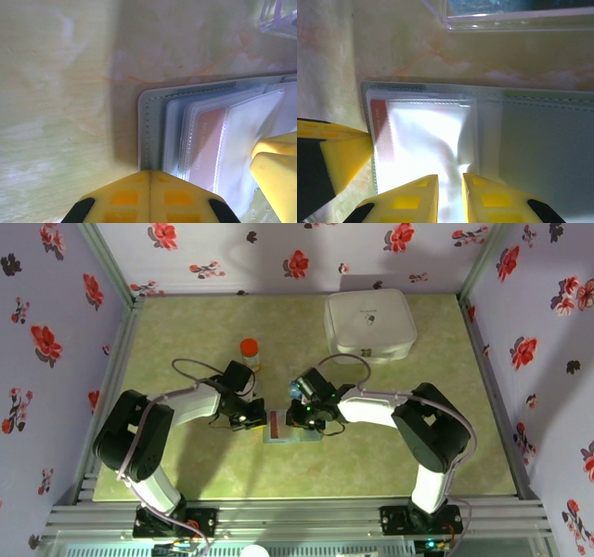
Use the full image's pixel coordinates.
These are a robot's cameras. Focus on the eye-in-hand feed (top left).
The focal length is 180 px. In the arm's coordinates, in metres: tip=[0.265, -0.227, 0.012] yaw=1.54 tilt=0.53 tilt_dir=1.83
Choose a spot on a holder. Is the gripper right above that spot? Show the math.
Holder: at (279, 19)
Going straight down, the gripper lands at: (150, 168)
Offset right in the picture: about 0.082 m
Offset up in the picture: about 0.074 m
Picture right, in the arm's axes = (cos(yaw), sin(yaw)) = (cos(1.54), sin(1.54)) = (0.031, 1.000)
Picture up, in the arm's axes = (-sin(yaw), cos(yaw)) = (-1.000, 0.031)
Move = offset right * picture right + offset up * picture up = 0.082 * (0.031, 1.000) + 0.074 * (-1.000, 0.031) = (-0.071, 0.084) m
Goal = tip + move = (0.265, -0.227) + (-0.071, 0.084) = (0.194, -0.143) m
Distance to move = sqrt((-0.071)^2 + 0.084^2) = 0.110 m
Lined up (within 0.02 m)? 0.110 >= 0.02, so no
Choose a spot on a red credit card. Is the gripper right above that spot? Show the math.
Red credit card: at (209, 145)
Going straight down, the gripper lands at: (150, 168)
Offset right in the picture: about 0.032 m
Offset up in the picture: about 0.010 m
Picture right, in the arm's axes = (cos(yaw), sin(yaw)) = (cos(1.54), sin(1.54)) = (0.031, 1.000)
Picture up, in the arm's axes = (-sin(yaw), cos(yaw)) = (-1.000, 0.031)
Move = offset right * picture right + offset up * picture up = 0.032 * (0.031, 1.000) + 0.010 * (-1.000, 0.031) = (-0.009, 0.032) m
Goal = tip + move = (0.265, -0.227) + (-0.009, 0.032) = (0.256, -0.195) m
Distance to move = sqrt((-0.009)^2 + 0.032^2) = 0.033 m
Lined up (within 0.02 m)? 0.033 >= 0.02, so no
